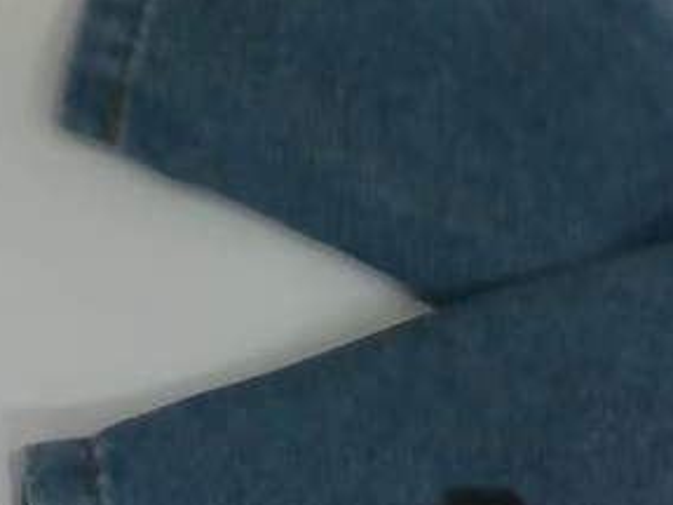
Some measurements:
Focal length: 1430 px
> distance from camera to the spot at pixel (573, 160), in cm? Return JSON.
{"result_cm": 39.9}
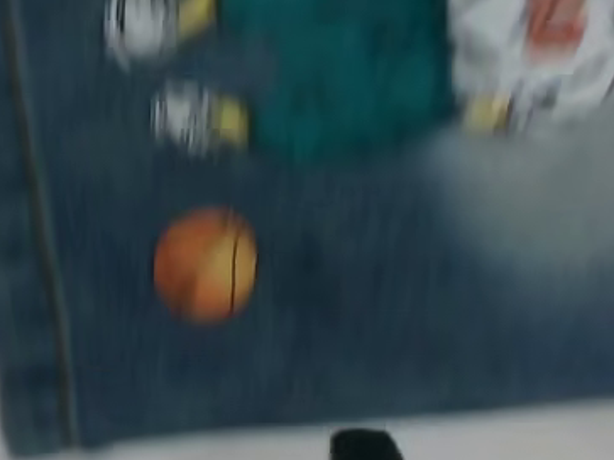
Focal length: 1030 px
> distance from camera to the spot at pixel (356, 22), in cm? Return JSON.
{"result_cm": 26.8}
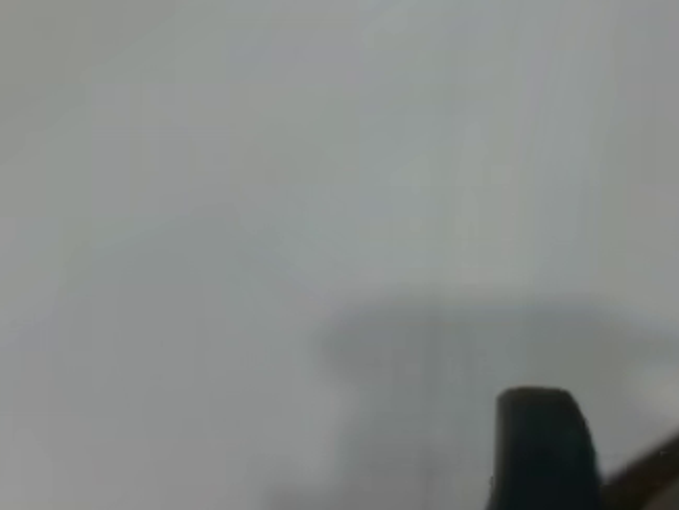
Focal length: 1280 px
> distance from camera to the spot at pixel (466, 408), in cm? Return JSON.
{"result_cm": 43.3}
